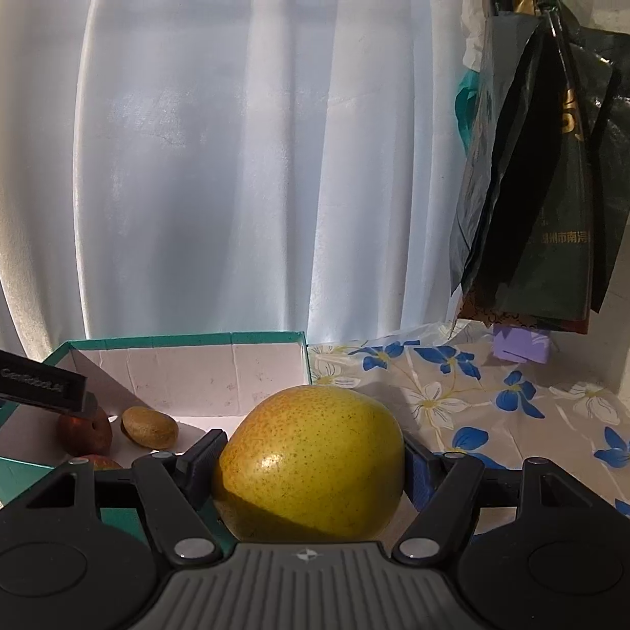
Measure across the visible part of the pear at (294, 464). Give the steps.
Actual span ≈ 5.6 cm
Endpoints: (216, 464), (404, 464)
Apparent span = 404 - 216 = 188 px
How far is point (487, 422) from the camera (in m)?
0.414
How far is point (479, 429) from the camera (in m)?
0.406
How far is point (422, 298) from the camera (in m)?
0.596
